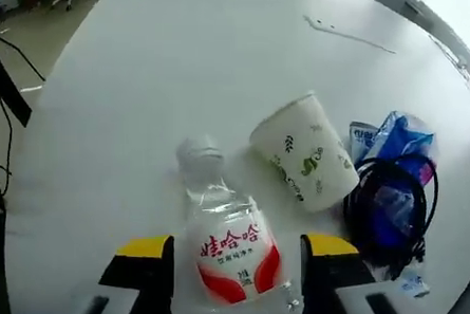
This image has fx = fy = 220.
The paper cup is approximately 2 inches in width.
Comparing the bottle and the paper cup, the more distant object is the paper cup.
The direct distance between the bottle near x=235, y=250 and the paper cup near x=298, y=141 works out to 3 inches.
